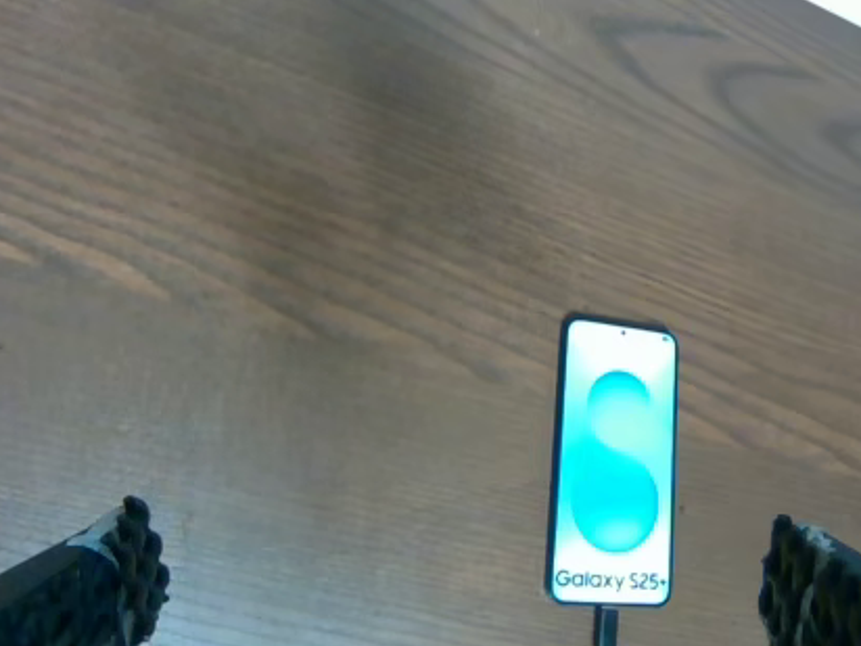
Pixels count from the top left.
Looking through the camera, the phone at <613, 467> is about 38.5 cm away.
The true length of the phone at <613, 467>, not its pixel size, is 15.7 cm.
